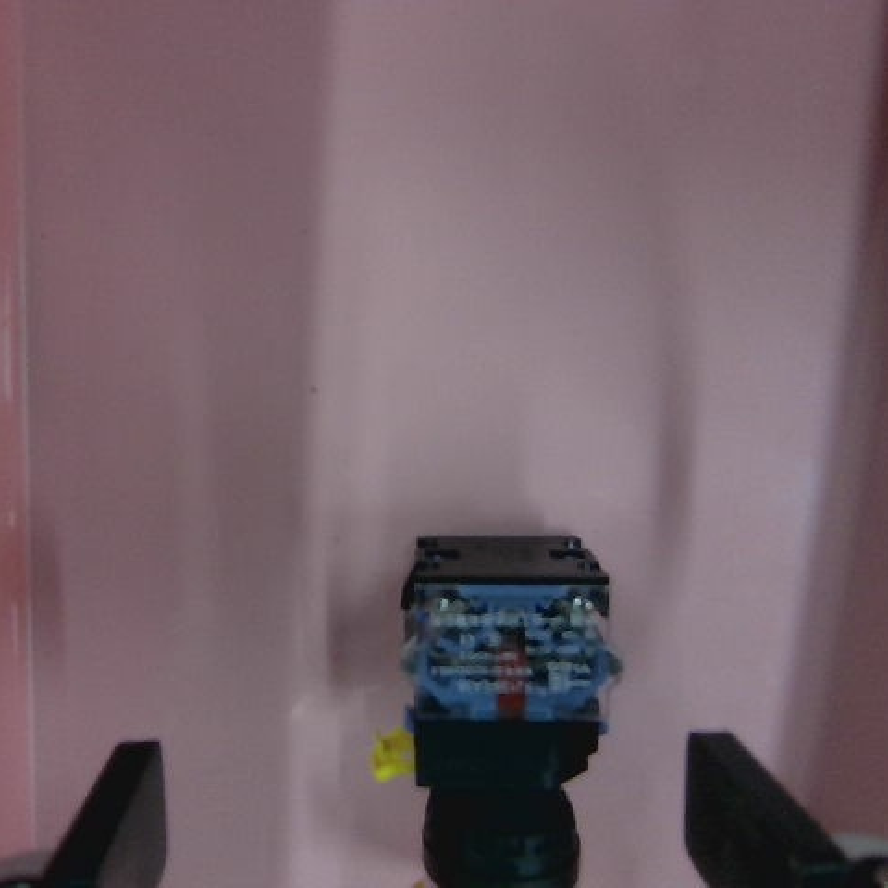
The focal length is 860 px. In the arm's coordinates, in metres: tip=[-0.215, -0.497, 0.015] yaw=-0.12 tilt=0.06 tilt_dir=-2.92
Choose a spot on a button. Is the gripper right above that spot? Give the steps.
Button: pixel (509, 678)
Spot straight below the gripper: (419, 756)
Offset right in the image ≈ 0.015 m
Offset up in the image ≈ 0.022 m
Image right, in the arm's axes = (cos(yaw), sin(yaw)) = (cos(-0.12), sin(-0.12)) = (0.993, -0.120)
Image up, in the arm's axes = (-sin(yaw), cos(yaw)) = (0.120, 0.993)
Move = offset right × image right + offset up × image up = 0.015 × (0.993, -0.120) + 0.022 × (0.120, 0.993) = (0.018, 0.020) m
New position = tip + move = (-0.215, -0.497) + (0.018, 0.020) = (-0.197, -0.477) m
Distance to move = √(0.018² + 0.020²) = 0.027 m
Lined up (within 0.02 m)? 0.027 ≥ 0.02, so no
